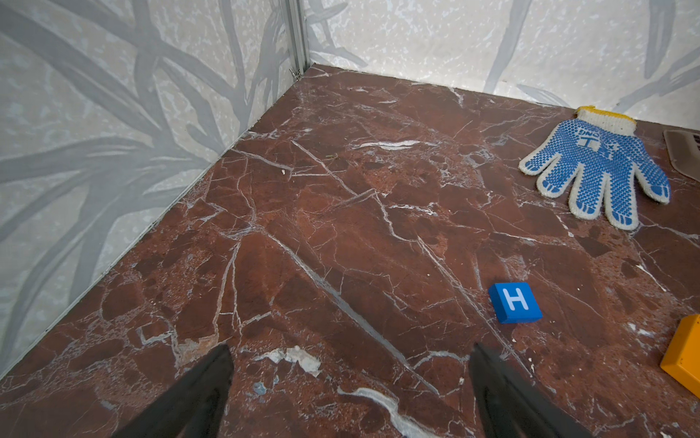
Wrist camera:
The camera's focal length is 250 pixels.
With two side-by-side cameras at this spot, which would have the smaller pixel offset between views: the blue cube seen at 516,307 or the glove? The glove.
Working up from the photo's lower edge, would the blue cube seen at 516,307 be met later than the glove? No.
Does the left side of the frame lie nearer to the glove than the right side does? No.
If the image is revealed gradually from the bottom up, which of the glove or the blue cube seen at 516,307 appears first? The blue cube.
